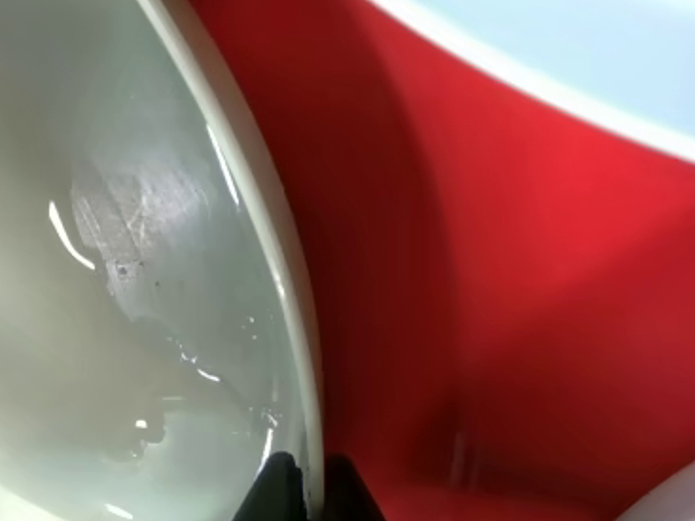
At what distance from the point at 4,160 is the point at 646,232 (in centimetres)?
9.4

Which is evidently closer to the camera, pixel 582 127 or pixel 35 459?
pixel 582 127

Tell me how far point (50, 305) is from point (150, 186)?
34mm

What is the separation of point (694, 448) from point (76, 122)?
9.7cm

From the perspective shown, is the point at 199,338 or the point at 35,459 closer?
the point at 199,338

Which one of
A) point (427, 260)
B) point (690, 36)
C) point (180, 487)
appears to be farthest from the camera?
point (180, 487)

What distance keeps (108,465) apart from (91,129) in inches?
2.52

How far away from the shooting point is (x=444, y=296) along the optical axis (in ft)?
0.28

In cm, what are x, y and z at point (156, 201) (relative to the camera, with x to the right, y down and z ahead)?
(-2.8, -0.9, 8.9)

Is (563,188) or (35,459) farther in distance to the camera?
(35,459)

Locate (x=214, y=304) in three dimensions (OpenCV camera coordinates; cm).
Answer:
(-2.0, 0.7, 9.3)

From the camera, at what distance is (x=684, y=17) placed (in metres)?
0.06

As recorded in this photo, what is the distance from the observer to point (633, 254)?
0.07 metres

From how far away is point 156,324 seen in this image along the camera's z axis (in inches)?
3.90

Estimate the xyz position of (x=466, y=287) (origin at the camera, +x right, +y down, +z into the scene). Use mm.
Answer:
(16, 4, 84)

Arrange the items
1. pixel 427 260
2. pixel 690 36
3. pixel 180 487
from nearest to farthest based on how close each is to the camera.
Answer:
1. pixel 690 36
2. pixel 427 260
3. pixel 180 487

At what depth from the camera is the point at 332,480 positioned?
0.08m

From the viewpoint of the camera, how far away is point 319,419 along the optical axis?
8.9 cm

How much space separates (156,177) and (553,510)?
0.256 ft

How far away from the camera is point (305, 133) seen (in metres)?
0.08

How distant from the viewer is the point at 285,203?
8.4 centimetres

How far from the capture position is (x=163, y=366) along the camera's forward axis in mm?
102
